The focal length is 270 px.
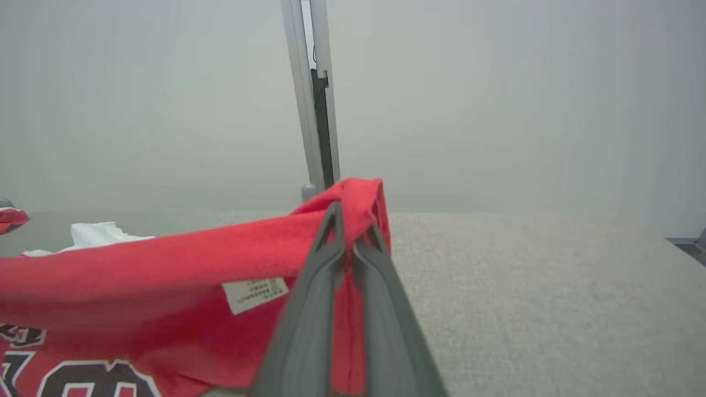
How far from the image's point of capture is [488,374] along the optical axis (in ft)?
0.543

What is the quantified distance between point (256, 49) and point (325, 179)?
1.023ft

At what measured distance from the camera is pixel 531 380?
16.1cm

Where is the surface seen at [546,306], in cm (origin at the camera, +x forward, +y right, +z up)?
(20.7, 15.7, -7.3)

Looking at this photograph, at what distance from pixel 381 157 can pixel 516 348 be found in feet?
1.658

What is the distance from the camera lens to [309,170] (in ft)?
2.151

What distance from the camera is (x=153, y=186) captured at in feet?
2.308

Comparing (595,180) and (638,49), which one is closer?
(638,49)

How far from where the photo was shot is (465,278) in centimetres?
23.6

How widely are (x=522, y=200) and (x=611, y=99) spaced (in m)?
0.260

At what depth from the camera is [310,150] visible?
63.0 cm

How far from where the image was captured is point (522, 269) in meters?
0.242

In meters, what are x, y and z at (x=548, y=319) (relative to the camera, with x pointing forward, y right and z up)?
(0.196, 0.151, -0.080)

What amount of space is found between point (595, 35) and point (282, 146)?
65.0 centimetres

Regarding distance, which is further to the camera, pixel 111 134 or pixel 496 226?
pixel 111 134

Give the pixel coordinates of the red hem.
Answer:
(358, 193)

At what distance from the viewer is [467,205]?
668 mm

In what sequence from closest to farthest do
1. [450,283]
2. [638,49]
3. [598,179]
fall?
[450,283] < [638,49] < [598,179]
